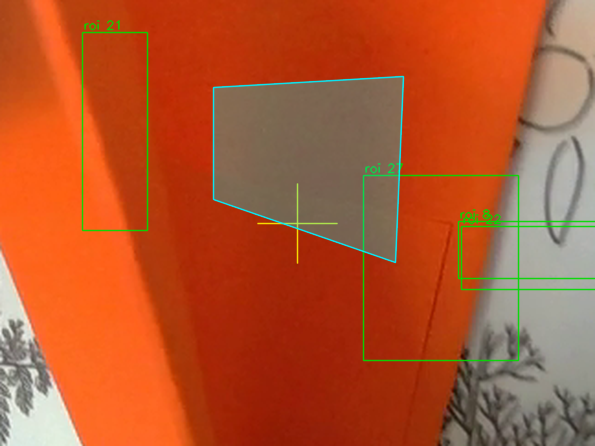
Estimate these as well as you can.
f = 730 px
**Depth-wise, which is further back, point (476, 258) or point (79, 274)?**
point (79, 274)

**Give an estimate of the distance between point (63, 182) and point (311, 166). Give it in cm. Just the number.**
4.5

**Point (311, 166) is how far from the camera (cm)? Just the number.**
9.3

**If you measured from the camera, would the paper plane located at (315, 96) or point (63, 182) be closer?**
paper plane located at (315, 96)

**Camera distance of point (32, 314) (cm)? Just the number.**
11.7

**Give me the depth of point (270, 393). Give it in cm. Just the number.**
9.4

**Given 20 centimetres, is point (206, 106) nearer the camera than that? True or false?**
True

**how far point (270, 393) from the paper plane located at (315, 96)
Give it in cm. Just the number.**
3.9

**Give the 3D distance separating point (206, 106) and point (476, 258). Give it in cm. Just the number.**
4.1

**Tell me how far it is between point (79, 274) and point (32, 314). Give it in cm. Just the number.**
1.3

